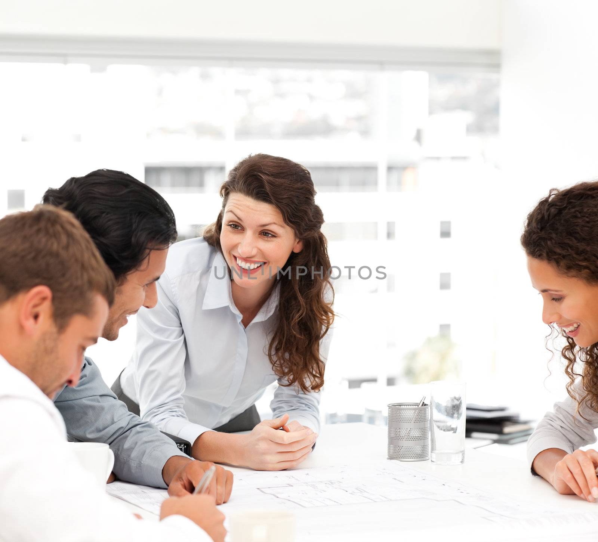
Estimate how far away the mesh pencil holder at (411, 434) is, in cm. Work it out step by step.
Opposite edges: (408, 402), (408, 461)
Actual span ≈ 9.4 cm
Span in pixels = 461 - 402 = 59 px
Focal length ≈ 1810 px
Depth = focal length · actual span / span in pixels = 1810 · 9.4 / 59 = 288.4 cm
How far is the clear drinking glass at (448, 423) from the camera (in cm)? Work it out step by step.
Opposite edges: (447, 382), (447, 464)
Actual span ≈ 13.2 cm
Span in pixels = 464 - 382 = 82 px
Depth = focal length · actual span / span in pixels = 1810 · 13.2 / 82 = 291.4 cm
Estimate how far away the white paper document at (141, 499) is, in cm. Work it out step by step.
Opposite edges: (107, 485), (167, 496)
Actual span ≈ 9.3 cm
Span in pixels = √((167 - 107)² + (496 - 485)²) = 61 px
Depth = focal length · actual span / span in pixels = 1810 · 9.3 / 61 = 276.0 cm
